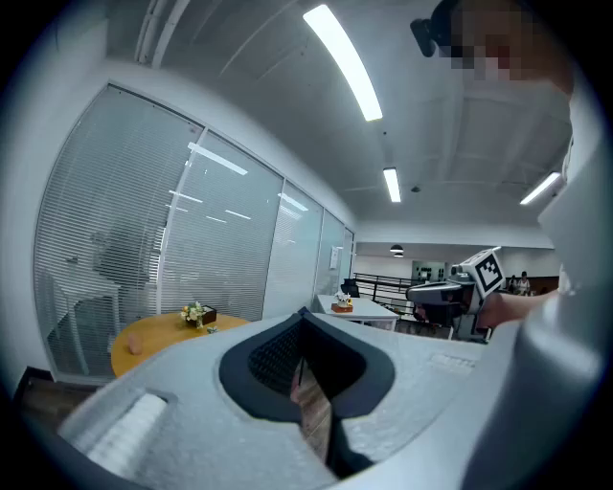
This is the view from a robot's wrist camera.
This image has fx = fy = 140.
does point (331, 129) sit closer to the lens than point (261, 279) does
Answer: No.
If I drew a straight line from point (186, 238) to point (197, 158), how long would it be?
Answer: Close to 0.72 meters.
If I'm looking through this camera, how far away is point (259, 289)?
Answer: Its depth is about 1.64 meters.
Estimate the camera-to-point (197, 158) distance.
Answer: That's 1.01 meters.
